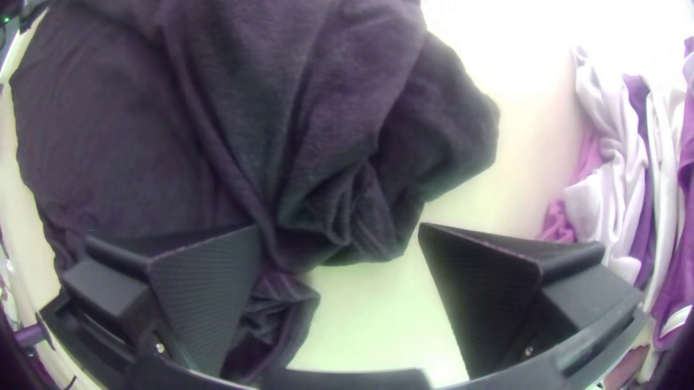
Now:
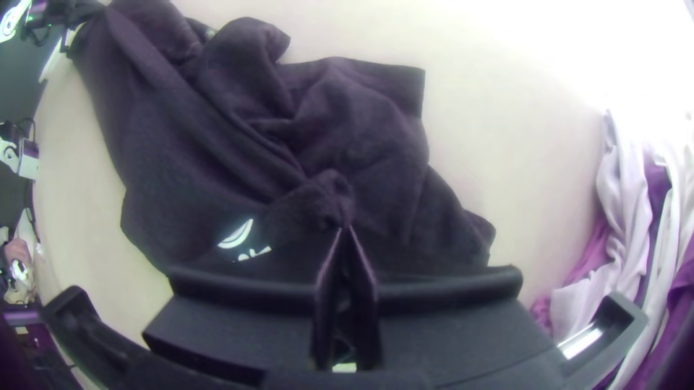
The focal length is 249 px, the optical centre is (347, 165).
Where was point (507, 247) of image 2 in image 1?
[511, 139]
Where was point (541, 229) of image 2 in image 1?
[538, 125]
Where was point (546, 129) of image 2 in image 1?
[521, 35]
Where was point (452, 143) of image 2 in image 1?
[435, 34]
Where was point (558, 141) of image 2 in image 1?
[535, 47]
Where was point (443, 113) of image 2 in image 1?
[422, 9]
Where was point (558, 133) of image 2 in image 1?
[533, 41]
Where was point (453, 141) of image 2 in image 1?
[436, 32]
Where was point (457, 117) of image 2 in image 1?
[436, 13]
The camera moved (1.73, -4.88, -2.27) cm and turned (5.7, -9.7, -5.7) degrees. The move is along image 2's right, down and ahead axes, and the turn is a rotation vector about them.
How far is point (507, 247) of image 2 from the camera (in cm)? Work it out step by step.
In image 1: (511, 139)
Lens distortion: too large to triangulate
Estimated depth ~ 13.8 cm
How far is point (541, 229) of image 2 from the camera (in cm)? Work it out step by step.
In image 1: (538, 125)
Lens distortion: too large to triangulate
Estimated depth ~ 13.8 cm
